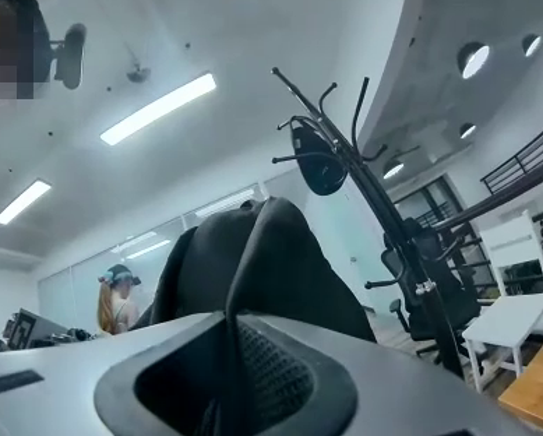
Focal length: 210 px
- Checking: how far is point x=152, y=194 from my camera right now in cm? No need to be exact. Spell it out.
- Two hundred seventy-six centimetres
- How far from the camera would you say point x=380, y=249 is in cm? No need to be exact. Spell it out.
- Two hundred thirty-one centimetres
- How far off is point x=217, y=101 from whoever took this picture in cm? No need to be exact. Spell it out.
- Two hundred forty-one centimetres
